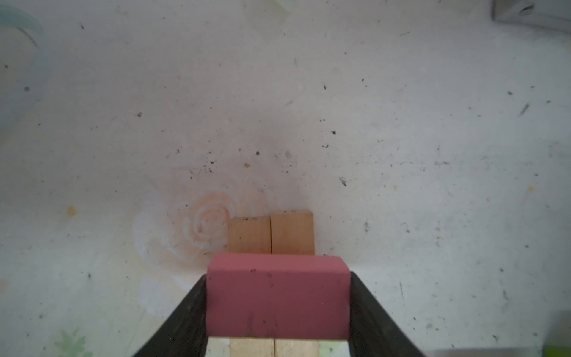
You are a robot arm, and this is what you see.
1. Is the pink block at x=278, y=308 farther from the camera than the spot at x=260, y=80, or is it the other way around?
spot at x=260, y=80
2. how much further back is the spot at x=340, y=106 compared to the spot at x=246, y=265
Use cm. Digits only.
4.7
3. Say the depth of the spot at x=233, y=168. Use cm. Digits only.
12.9
4. Give me the depth of the spot at x=321, y=218. Use cm. Digits only.
12.9
5. the spot at x=287, y=161 further than 20 cm from cam
Answer yes or no.
no
6. Work out how far the spot at x=153, y=183 is from the camera's viewpoint. Use cm. Digits only.
12.7
7. How distant is the pink block at x=278, y=308 from the spot at x=233, y=168? Use cm. Digits only.
7.7
